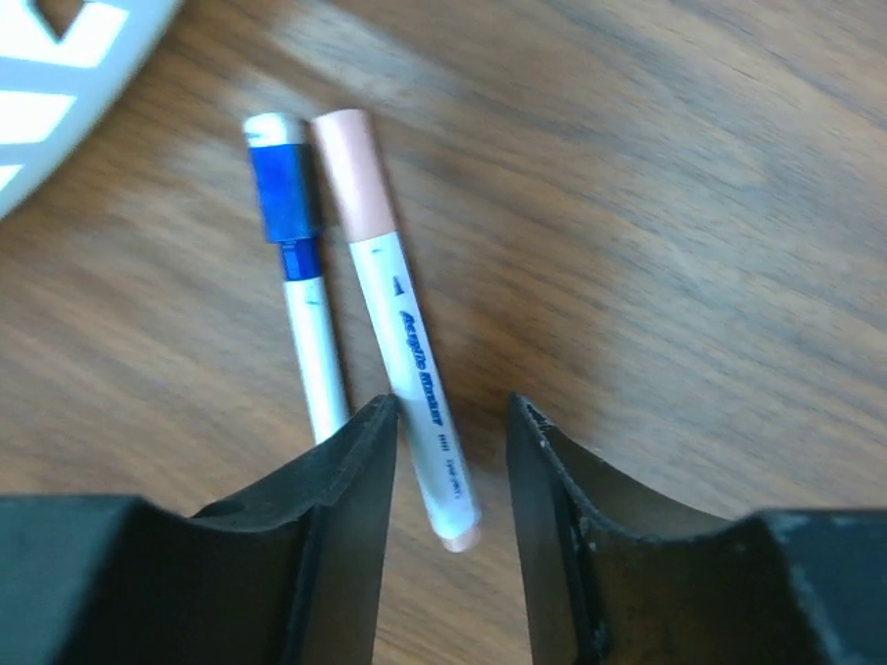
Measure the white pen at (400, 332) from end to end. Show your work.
True size ≈ 12.5 cm
Edges: (337, 111), (462, 551)
Apparent size = √((462 − 337)² + (551 − 111)²) = 457 px
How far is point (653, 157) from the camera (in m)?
0.127
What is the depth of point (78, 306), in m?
0.161
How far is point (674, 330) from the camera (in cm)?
13.9
